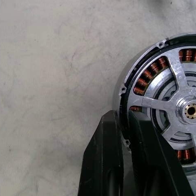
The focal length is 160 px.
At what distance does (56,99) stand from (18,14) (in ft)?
0.204

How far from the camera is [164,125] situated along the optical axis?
0.335 feet

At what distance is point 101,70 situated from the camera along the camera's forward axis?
0.121 meters

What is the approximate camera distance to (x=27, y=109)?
0.356ft

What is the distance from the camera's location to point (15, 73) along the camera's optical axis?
107 mm

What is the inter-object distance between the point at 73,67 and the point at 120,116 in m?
0.048

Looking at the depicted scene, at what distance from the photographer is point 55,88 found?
11.3 centimetres

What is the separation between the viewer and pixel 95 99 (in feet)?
0.391

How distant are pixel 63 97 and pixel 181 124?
0.079 meters

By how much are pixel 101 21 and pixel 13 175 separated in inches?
4.90

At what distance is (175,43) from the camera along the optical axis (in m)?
0.097

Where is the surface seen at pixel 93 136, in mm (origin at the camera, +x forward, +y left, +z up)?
(74, 2, -18)

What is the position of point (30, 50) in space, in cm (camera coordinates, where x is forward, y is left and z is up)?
(11.0, 4.6, 3.3)

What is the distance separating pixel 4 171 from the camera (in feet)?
0.342

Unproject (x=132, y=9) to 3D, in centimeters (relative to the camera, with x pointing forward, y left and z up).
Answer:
(13.0, -2.9, 7.2)

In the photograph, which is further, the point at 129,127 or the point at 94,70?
the point at 94,70

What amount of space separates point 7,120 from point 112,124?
71mm

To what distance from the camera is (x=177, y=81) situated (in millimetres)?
96
